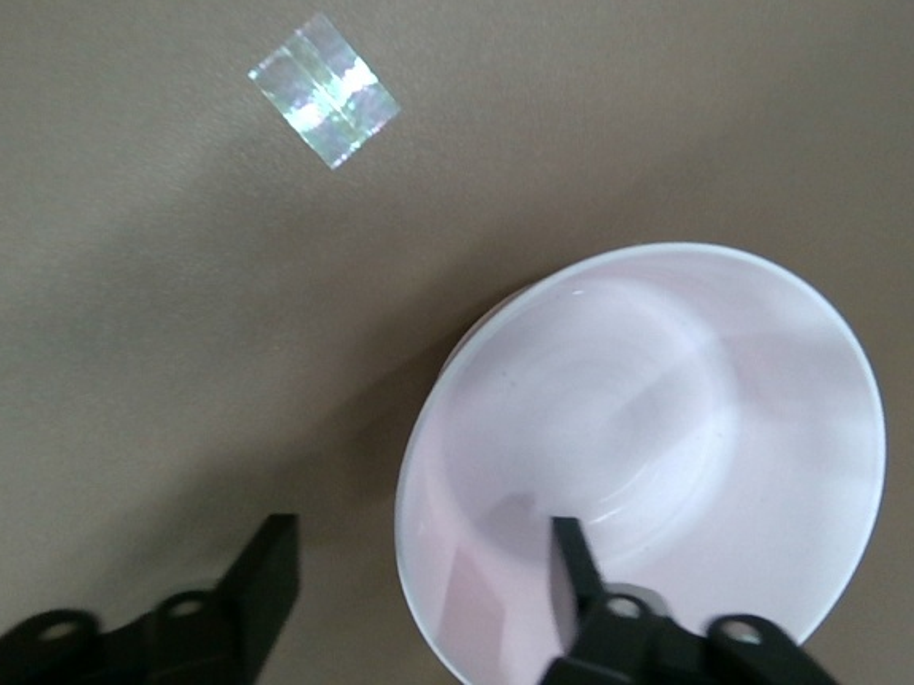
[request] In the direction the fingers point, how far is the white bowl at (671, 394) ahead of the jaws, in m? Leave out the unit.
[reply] 0.025
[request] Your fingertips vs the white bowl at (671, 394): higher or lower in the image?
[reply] lower
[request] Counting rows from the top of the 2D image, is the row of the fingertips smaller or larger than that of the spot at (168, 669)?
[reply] smaller
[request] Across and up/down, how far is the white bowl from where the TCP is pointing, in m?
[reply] right 0.074 and up 0.035
